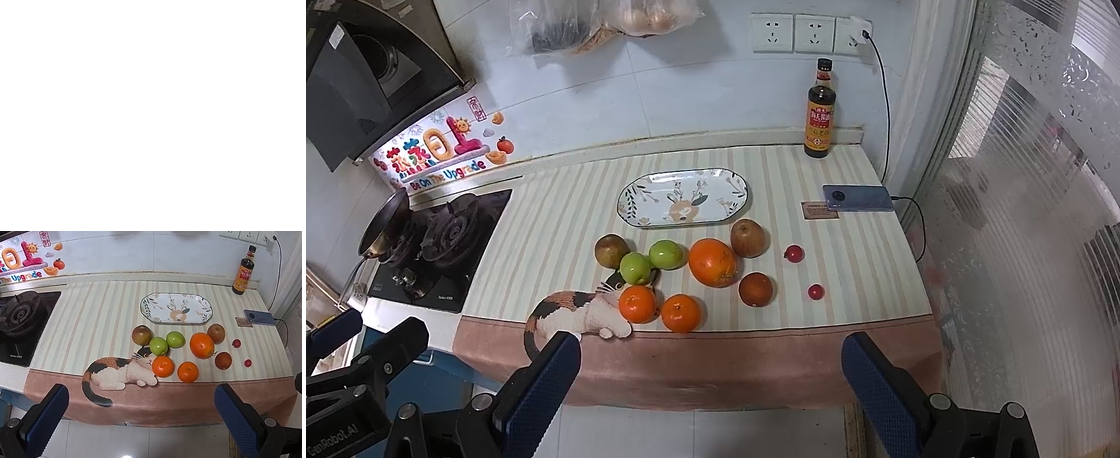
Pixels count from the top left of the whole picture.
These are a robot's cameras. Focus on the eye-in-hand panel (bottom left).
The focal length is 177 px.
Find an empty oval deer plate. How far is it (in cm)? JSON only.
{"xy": [176, 308], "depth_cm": 67.4}
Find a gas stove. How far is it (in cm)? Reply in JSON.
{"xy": [4, 324], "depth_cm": 61.9}
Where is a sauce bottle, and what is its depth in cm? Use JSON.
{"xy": [244, 272], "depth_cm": 63.8}
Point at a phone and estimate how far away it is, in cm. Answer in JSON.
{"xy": [259, 317], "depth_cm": 63.9}
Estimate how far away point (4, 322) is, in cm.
62.6
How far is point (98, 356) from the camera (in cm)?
56.4
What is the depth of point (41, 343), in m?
0.60
